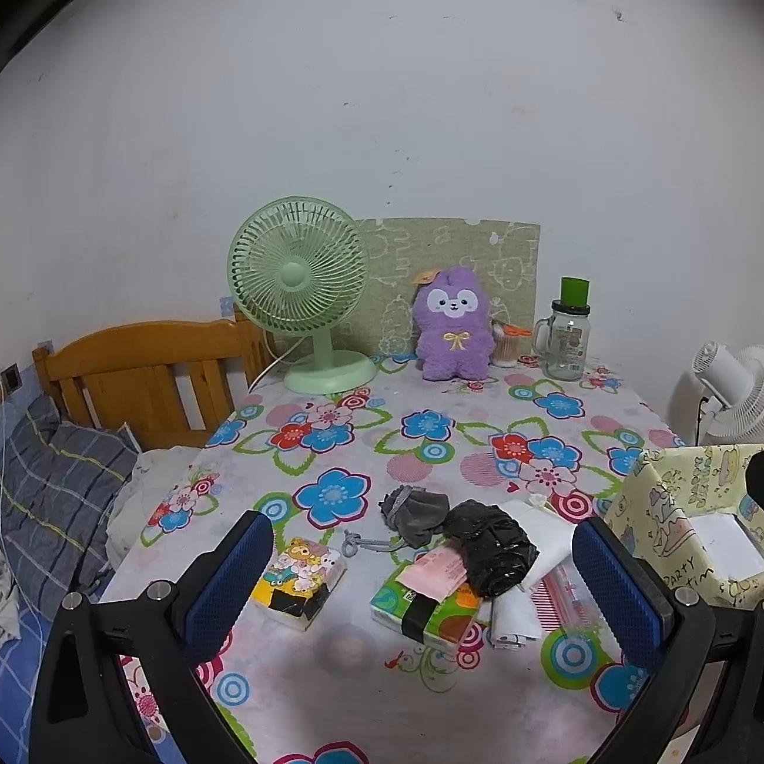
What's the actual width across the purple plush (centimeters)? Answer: about 12.9 cm
